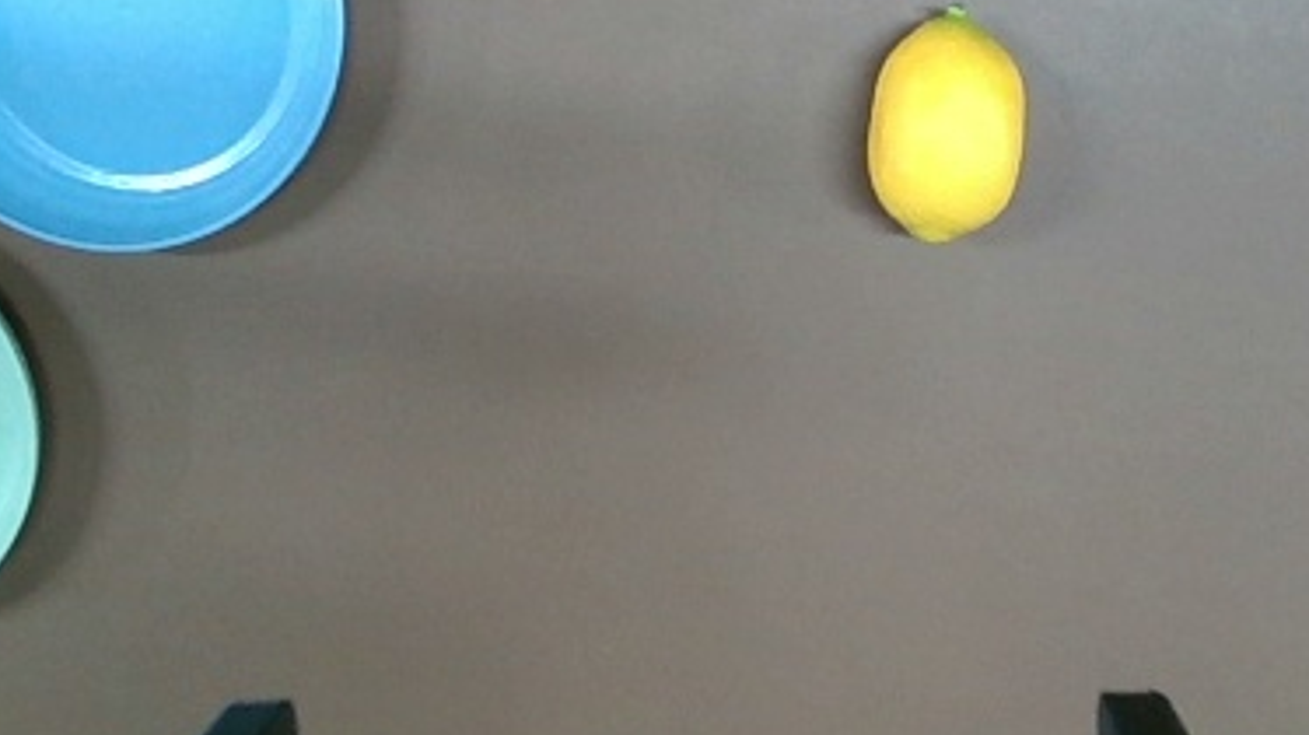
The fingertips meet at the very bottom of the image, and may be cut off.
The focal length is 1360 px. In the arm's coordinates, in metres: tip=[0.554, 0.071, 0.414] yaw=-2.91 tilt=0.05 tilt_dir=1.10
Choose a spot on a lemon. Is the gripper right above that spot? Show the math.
Lemon: pixel (950, 92)
Where the gripper would land: (791, 209)
Error right in the picture ≈ 0.061 m
Error up in the picture ≈ 0.053 m
Picture right, in the arm's axes = (cos(yaw), sin(yaw)) = (cos(-2.91), sin(-2.91)) = (-0.973, -0.230)
Picture up, in the arm's axes = (-sin(yaw), cos(yaw)) = (0.230, -0.973)
Move = error right × picture right + error up × picture up = 0.061 × (-0.973, -0.230) + 0.053 × (0.230, -0.973) = (-0.047, -0.066) m
Goal = tip + move = (0.554, 0.071) + (-0.047, -0.066) = (0.507, 0.005) m
Distance to move = √((-0.047)² + (-0.066)²) = 0.081 m
Lined up (within 0.02 m)? 0.081 ≥ 0.02, so no
